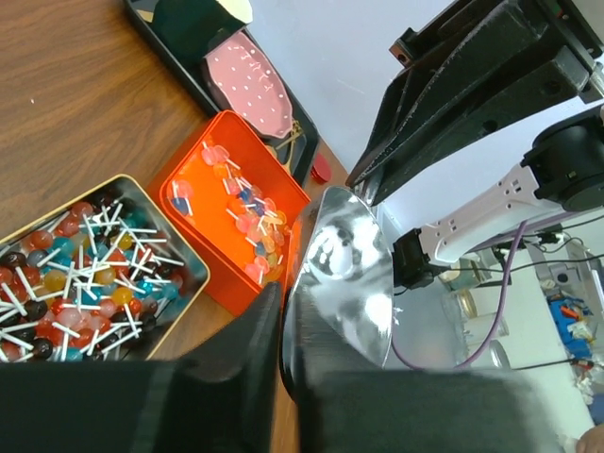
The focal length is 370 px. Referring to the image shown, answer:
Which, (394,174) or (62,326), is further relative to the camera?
(62,326)

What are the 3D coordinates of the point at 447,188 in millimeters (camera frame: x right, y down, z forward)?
(334, -98, 876)

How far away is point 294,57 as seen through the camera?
73.3 centimetres

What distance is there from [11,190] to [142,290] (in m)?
0.119

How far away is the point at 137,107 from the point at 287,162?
0.855 feet

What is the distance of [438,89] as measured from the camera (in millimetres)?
191

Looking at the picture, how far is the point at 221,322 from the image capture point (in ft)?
1.255

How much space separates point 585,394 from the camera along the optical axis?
2.089 m

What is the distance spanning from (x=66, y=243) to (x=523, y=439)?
0.312 metres

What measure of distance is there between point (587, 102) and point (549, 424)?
0.704 ft

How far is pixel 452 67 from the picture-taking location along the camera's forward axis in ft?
0.598

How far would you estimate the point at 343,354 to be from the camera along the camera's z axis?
0.259 ft

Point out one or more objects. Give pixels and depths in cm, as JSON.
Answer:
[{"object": "small red lid", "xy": [321, 170], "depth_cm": 69.4}]

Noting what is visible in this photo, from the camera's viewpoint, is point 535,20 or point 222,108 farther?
point 222,108

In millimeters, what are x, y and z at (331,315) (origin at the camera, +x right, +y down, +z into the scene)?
(9, 33, 142)

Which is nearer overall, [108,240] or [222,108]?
[108,240]

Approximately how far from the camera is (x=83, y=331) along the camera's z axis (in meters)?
0.259

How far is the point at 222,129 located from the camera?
450mm
